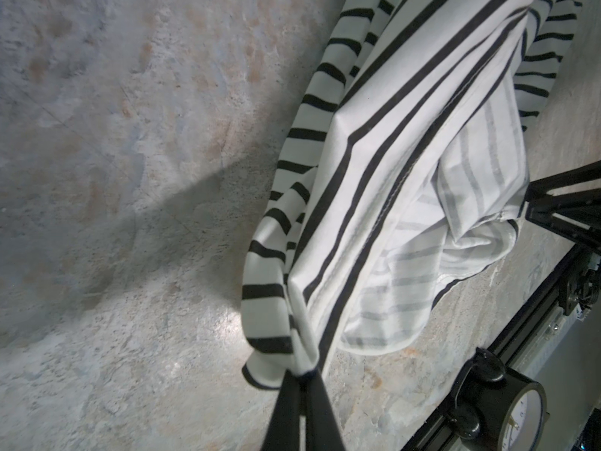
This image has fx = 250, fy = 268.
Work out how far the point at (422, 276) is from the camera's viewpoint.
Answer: 0.191 metres.
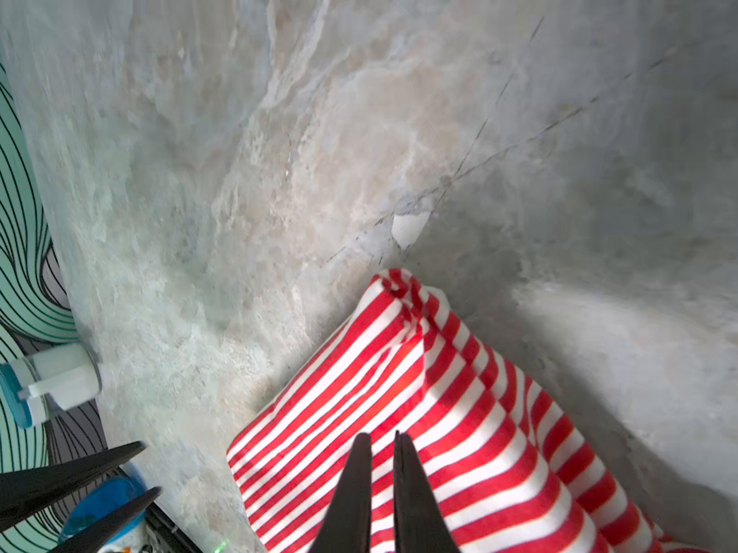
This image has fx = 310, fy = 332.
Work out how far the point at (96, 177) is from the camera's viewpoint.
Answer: 0.317 metres.
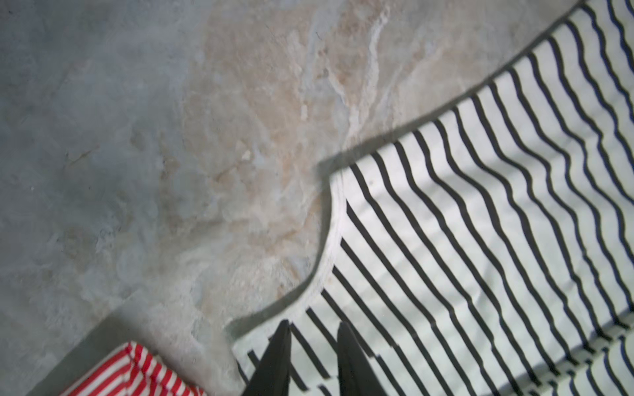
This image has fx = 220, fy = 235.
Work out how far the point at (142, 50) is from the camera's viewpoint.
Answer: 0.160 metres.
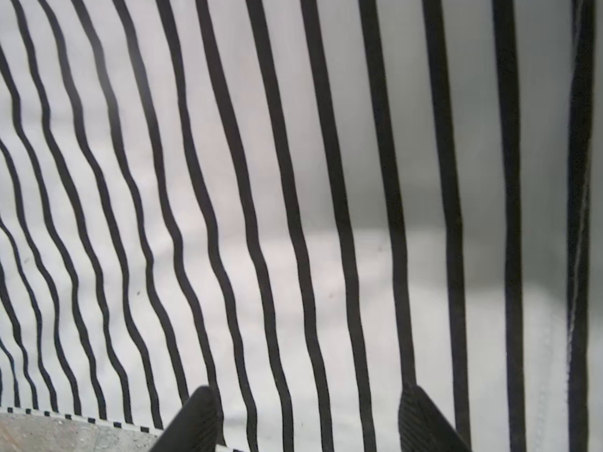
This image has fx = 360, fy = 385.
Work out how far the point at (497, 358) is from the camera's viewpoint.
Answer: 0.129 metres.
